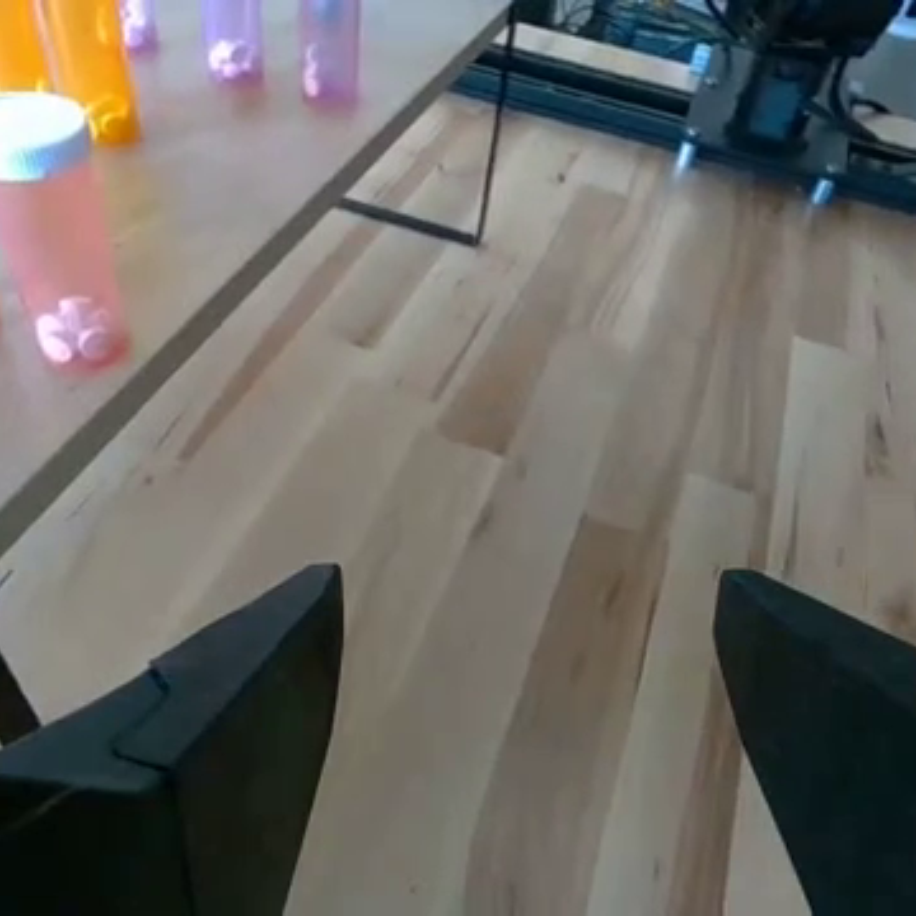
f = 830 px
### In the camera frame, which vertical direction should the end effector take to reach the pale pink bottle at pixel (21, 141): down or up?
Up.

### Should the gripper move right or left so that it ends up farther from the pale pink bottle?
Right.

